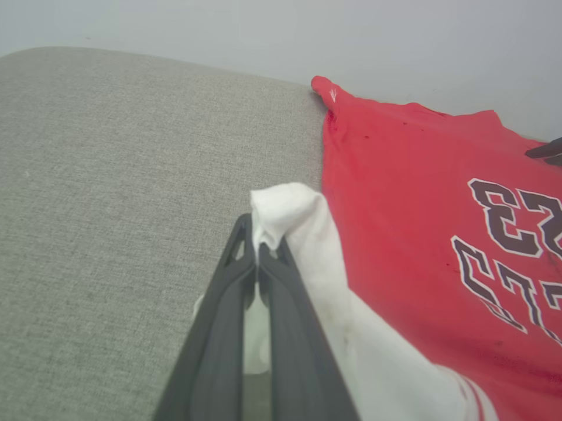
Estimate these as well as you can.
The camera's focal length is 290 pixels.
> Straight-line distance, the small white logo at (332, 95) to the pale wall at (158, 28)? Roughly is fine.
39 cm
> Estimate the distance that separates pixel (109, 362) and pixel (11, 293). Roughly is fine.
7 cm
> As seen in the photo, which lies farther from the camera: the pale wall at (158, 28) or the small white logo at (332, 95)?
the pale wall
